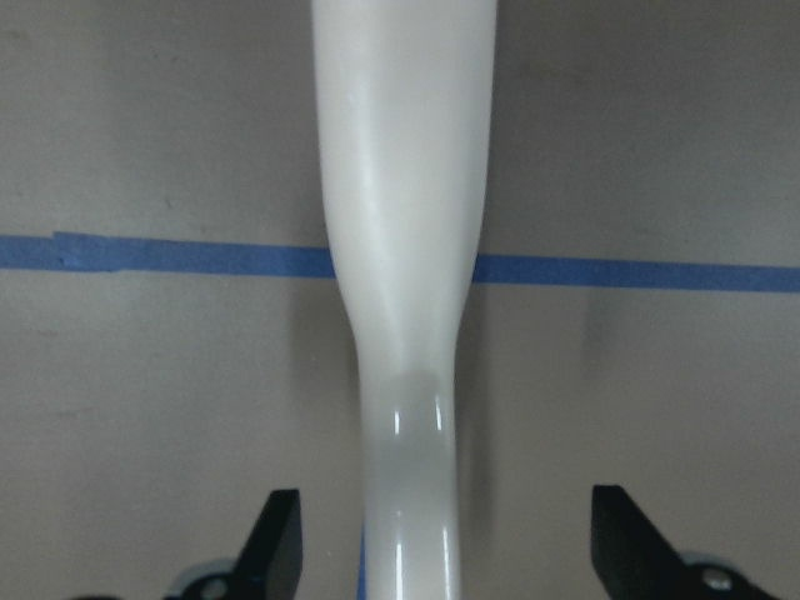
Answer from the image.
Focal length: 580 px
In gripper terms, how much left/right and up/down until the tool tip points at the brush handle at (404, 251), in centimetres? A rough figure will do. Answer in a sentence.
The offset is 1 cm to the left and 7 cm up.
